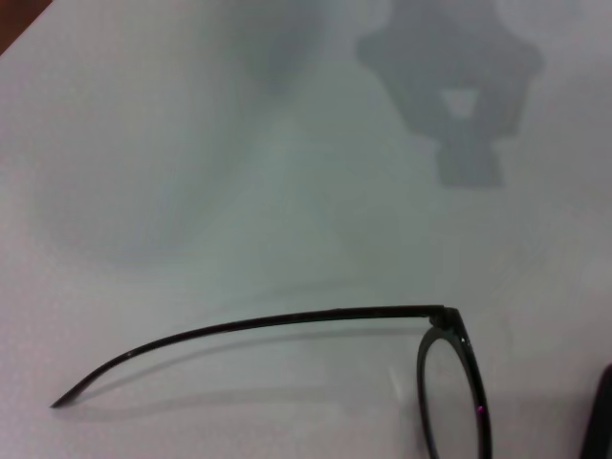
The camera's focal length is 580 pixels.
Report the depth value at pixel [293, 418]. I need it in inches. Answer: approximately 9.4 inches
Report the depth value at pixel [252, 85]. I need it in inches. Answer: approximately 11.6 inches
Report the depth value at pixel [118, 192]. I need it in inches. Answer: approximately 10.6 inches
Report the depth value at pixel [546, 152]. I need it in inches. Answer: approximately 11.7 inches
